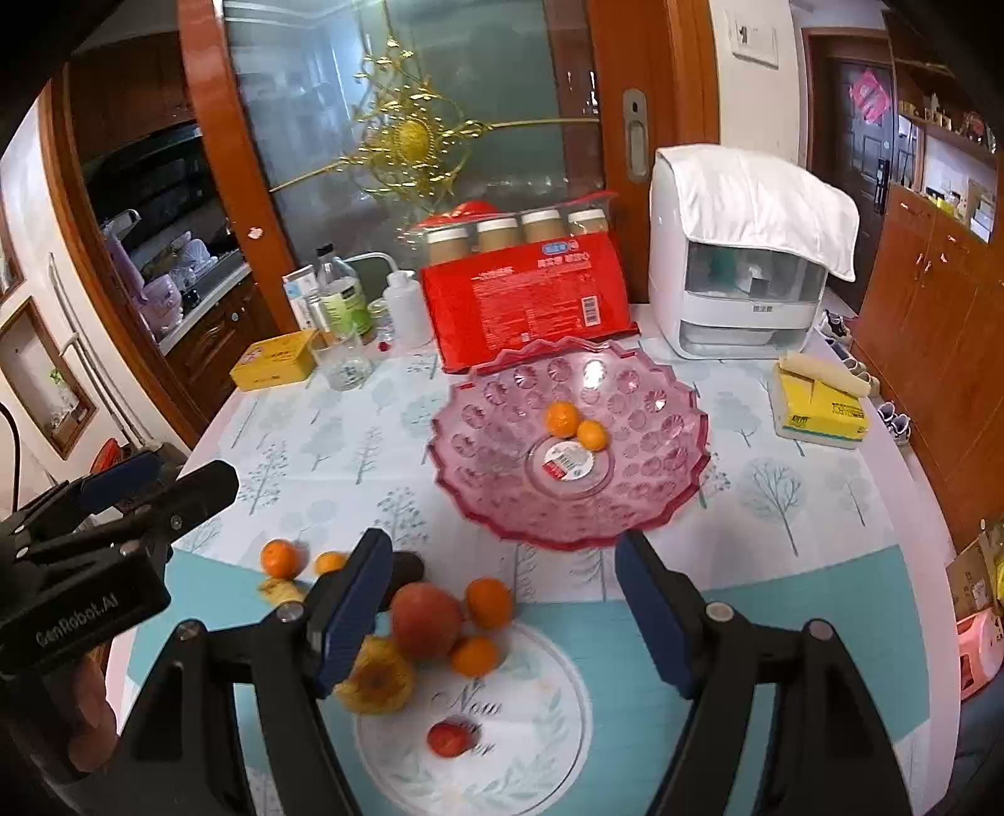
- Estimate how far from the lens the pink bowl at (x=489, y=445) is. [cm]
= 41.6
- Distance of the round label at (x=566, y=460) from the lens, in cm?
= 41.2
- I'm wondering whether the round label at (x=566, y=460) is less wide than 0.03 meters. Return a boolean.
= false
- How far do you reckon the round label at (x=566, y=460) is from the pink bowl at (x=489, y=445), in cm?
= 8.5
